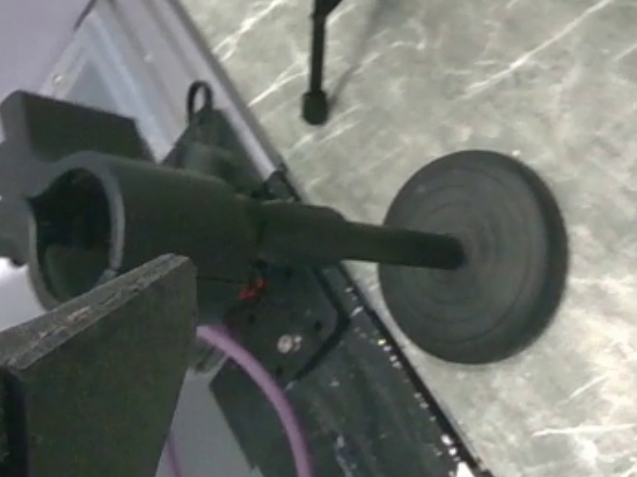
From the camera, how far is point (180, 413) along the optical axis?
0.558 m

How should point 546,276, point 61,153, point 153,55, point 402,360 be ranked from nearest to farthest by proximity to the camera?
point 61,153 < point 546,276 < point 402,360 < point 153,55

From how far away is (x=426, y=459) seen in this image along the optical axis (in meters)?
0.420

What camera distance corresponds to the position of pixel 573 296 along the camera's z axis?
1.216ft

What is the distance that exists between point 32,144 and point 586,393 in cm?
25.6

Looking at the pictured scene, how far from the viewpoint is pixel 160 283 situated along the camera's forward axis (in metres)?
0.138

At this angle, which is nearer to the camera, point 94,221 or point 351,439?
point 94,221

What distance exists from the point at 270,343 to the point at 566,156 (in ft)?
0.709

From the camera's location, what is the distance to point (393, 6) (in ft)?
1.538

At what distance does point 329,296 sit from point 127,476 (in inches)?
13.51

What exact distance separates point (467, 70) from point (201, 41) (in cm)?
24.1

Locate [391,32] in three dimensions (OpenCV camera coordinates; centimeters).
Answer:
(4.4, -12.3, 46.7)

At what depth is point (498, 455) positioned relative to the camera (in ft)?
1.284

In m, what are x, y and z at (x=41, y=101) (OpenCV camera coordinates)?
(-0.084, -0.043, 0.262)

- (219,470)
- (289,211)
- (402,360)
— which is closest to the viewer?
(289,211)

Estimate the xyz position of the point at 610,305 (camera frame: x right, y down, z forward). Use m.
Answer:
(0.135, 0.032, 0.357)

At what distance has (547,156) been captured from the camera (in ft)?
1.268

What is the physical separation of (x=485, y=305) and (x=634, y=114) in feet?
0.384

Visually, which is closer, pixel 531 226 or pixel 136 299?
pixel 136 299

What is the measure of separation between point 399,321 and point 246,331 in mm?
122

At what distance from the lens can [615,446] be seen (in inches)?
13.77

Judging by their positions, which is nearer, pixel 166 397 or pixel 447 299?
pixel 166 397

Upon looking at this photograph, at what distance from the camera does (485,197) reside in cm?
39.2
